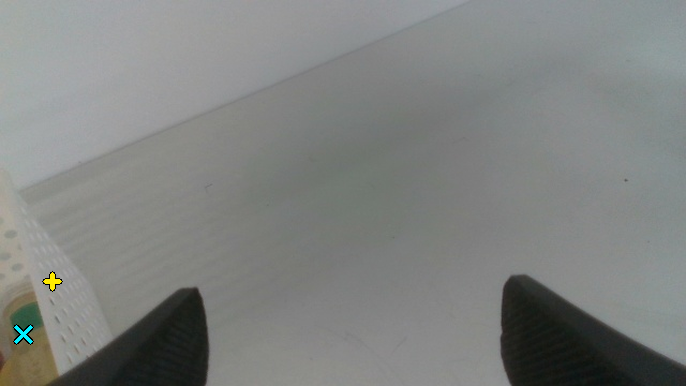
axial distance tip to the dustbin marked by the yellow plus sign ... 7.3 inches
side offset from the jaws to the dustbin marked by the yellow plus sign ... 7.8 inches left
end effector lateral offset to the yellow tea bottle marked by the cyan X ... 9.3 inches left
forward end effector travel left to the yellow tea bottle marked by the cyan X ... 7.6 inches
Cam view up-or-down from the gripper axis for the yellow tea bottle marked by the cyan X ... Down
